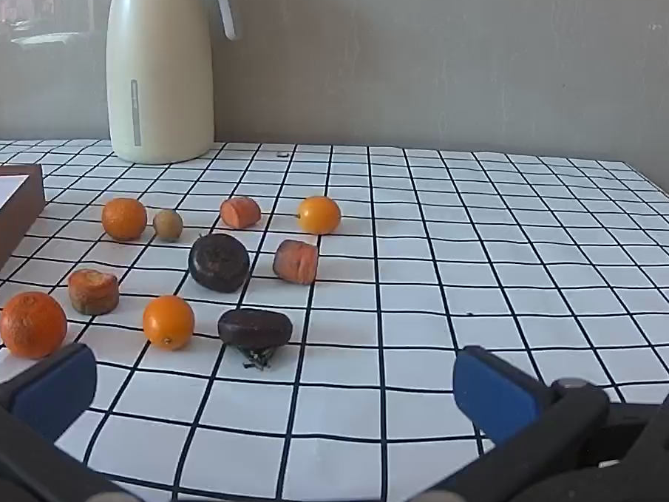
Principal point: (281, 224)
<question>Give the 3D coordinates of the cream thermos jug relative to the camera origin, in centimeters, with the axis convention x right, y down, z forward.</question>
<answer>(-13.7, -20.9, 59.5)</answer>
